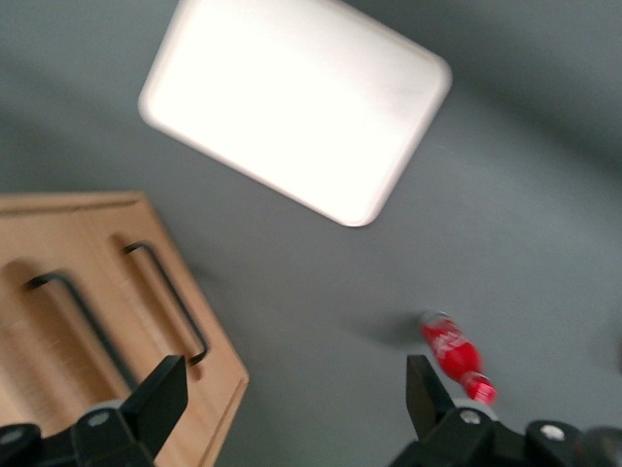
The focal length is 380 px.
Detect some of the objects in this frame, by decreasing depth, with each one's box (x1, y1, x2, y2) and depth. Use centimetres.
1. white rectangular tray: [139, 0, 450, 226]; 55.0 cm
2. red soda bottle: [421, 312, 497, 405]; 46.7 cm
3. wooden cabinet: [0, 193, 249, 467]; 44.9 cm

